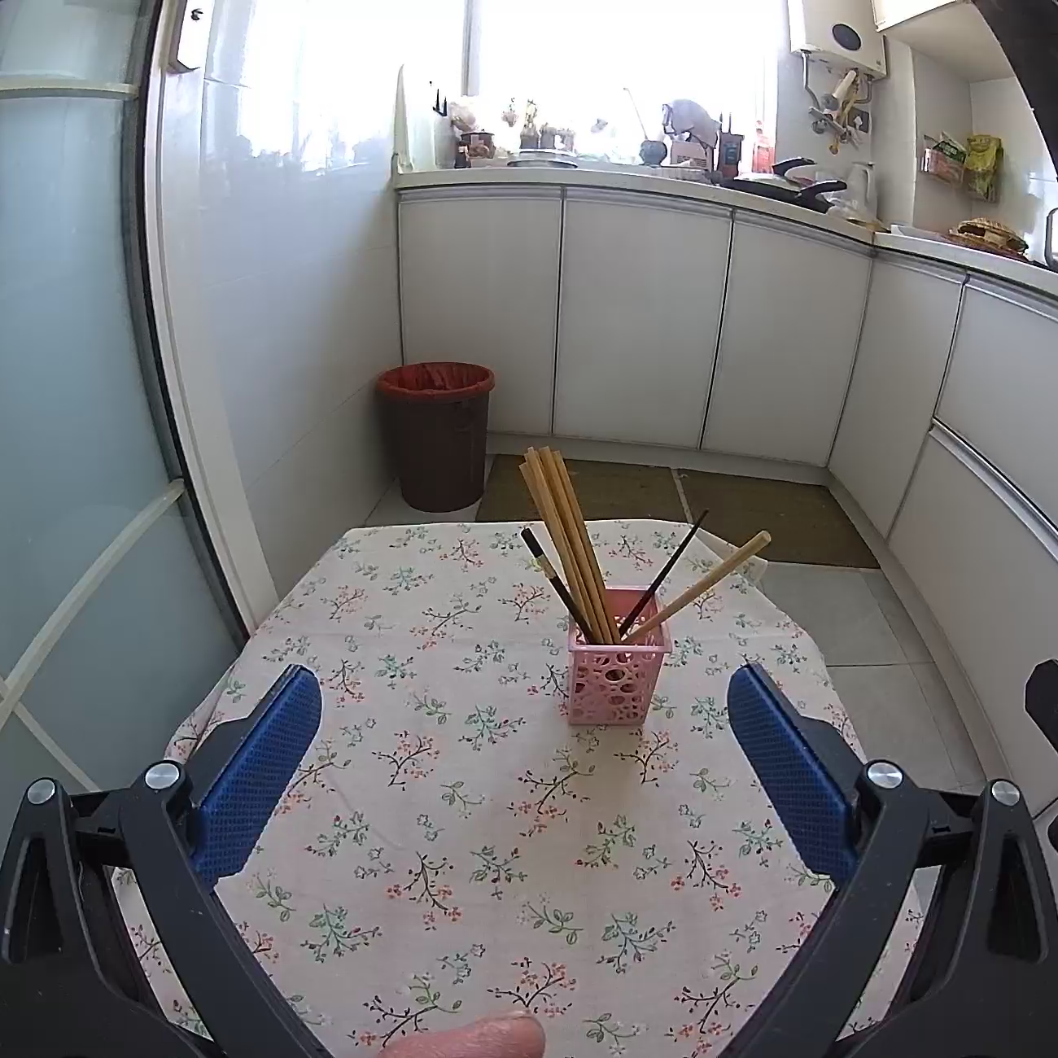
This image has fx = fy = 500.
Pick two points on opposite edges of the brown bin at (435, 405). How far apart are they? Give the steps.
True size ≈ 23.1 cm
Edges: (385, 437), (485, 437)
Size in the image = 485 − 385 = 100 px
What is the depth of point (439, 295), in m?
1.13
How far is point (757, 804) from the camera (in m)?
0.34
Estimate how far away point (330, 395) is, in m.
0.88
